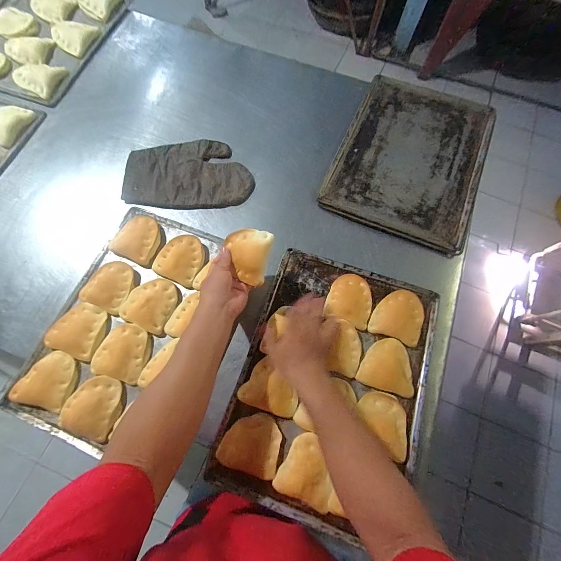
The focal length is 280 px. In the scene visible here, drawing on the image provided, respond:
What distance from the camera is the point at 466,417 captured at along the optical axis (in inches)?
53.53

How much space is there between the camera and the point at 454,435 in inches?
54.59

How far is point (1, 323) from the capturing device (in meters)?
0.56

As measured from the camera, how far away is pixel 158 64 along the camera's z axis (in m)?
0.78

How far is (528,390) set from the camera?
133.9 centimetres

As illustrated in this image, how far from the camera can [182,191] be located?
25.61 inches

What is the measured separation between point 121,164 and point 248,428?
654 millimetres

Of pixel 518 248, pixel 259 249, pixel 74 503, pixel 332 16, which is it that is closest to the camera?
pixel 74 503

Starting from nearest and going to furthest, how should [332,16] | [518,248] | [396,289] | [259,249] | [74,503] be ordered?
[74,503], [259,249], [396,289], [518,248], [332,16]

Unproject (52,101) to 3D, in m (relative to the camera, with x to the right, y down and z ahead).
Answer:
(-0.608, -0.476, 0.741)

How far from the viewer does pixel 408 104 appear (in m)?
0.76

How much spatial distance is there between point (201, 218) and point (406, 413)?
22.46 inches

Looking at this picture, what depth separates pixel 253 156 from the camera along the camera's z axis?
0.70 m

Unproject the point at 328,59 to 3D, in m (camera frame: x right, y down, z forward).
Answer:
(0.373, -1.720, 2.171)

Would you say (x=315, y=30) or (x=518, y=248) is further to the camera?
(x=315, y=30)

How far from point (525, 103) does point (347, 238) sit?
2452mm

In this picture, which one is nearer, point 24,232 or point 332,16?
point 24,232

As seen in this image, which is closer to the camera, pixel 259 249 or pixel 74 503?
pixel 74 503

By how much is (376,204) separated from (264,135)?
342 millimetres

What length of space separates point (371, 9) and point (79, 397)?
8.661 feet

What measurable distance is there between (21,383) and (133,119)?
64.1cm

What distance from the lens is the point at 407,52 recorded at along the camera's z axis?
2120 millimetres

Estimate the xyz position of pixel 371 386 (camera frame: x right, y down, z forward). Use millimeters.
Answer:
(165, 192, 505)
